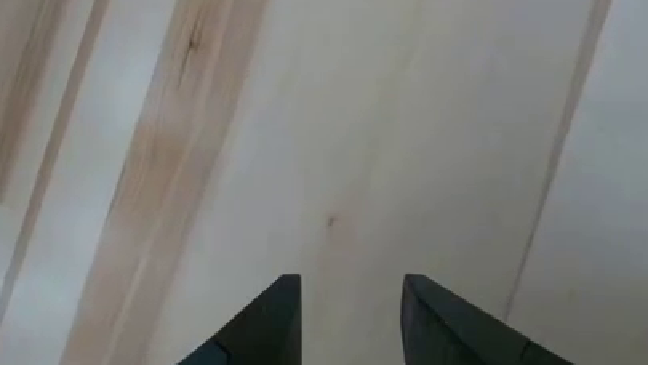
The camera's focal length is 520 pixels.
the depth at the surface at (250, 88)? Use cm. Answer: 16.0 cm
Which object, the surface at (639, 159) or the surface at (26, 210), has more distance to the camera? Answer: the surface at (26, 210)
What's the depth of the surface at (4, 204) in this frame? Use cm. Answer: 20.3 cm
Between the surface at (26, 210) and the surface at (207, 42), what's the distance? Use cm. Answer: 10.0 cm
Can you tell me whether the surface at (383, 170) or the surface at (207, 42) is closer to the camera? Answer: the surface at (383, 170)
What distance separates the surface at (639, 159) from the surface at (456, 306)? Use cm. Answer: 5.8 cm
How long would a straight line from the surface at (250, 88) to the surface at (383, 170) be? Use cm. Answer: 5.2 cm
